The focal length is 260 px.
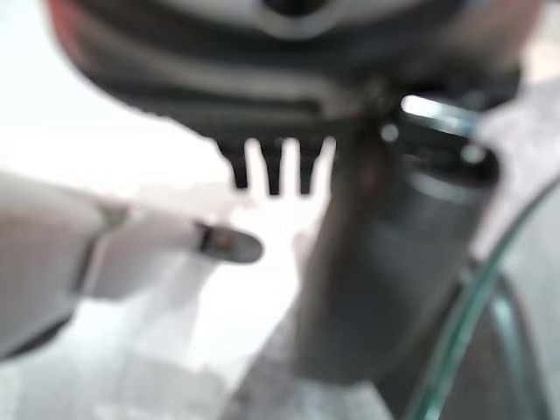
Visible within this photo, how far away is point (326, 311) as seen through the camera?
0.260ft

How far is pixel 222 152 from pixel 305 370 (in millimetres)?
111

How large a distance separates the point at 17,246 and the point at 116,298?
7.9cm

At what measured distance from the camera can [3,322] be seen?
9.4cm

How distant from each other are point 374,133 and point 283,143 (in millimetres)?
126

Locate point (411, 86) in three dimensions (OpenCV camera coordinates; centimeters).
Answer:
(2.3, -2.6, 5.1)

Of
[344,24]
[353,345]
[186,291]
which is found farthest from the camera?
[186,291]

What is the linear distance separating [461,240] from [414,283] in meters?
0.014

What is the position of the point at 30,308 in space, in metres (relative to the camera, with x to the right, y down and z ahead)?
(-0.106, 0.036, 0.106)

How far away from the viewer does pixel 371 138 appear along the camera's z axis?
62 millimetres

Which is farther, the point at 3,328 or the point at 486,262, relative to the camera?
the point at 486,262

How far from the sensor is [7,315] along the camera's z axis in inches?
3.75

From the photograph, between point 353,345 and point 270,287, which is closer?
point 353,345

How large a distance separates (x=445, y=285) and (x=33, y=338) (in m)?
0.185

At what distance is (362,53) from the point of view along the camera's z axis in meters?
0.043

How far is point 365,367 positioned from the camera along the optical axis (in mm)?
87

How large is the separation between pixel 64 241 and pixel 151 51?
0.397 feet

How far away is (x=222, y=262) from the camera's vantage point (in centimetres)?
51.5

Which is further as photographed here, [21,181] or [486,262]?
[486,262]

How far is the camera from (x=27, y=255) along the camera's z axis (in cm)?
10.2

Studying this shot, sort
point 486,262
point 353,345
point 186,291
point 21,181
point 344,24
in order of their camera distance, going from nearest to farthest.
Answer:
point 344,24, point 353,345, point 21,181, point 486,262, point 186,291

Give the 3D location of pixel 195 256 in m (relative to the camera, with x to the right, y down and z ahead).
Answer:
(-0.183, 0.069, 0.503)

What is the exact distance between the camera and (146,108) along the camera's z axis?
6.1 cm
